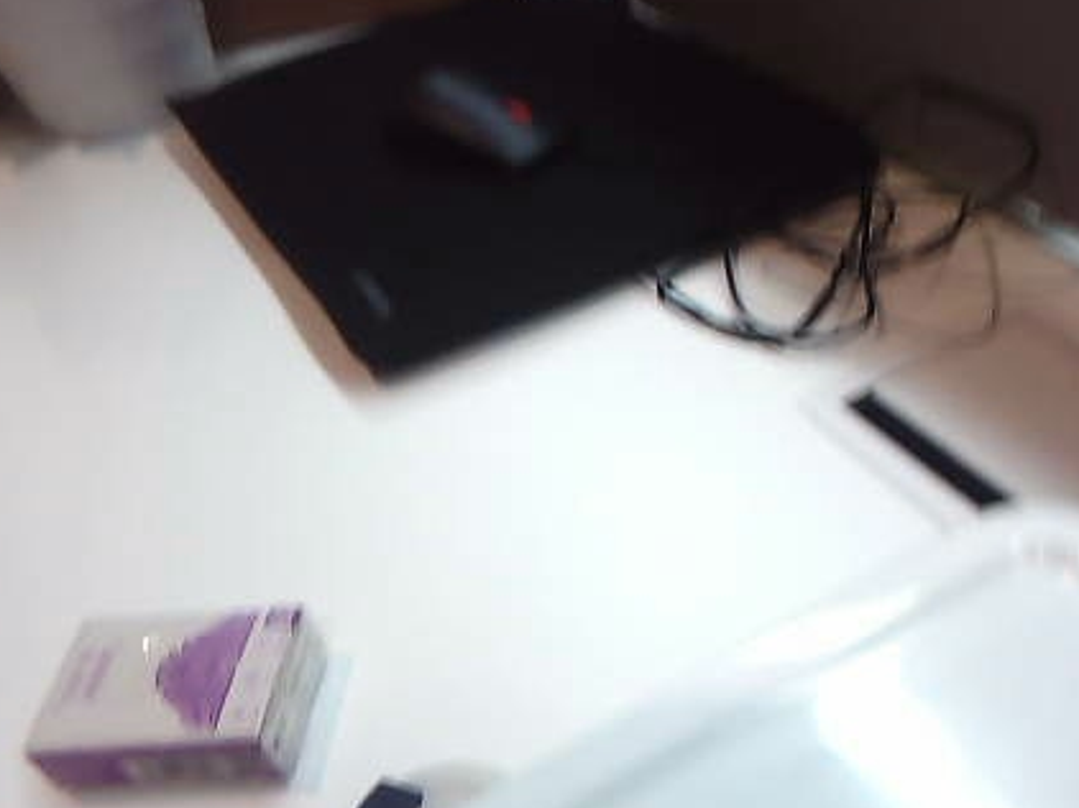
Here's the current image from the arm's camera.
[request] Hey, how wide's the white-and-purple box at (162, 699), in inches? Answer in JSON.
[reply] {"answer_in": 2.1}
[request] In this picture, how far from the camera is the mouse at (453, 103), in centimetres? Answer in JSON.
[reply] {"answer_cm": 61.3}
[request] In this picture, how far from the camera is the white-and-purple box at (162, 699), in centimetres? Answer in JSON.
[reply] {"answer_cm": 35.9}
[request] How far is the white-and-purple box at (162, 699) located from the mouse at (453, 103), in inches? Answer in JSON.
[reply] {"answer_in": 14.7}
